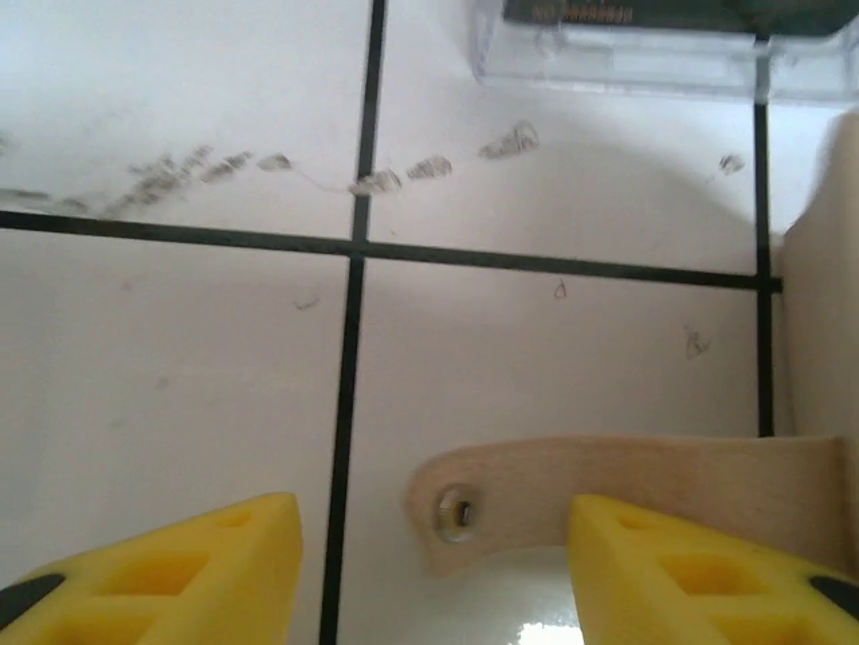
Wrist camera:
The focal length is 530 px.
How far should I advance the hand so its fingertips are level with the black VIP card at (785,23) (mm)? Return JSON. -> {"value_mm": 83}
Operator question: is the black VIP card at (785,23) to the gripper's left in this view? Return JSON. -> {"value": false}
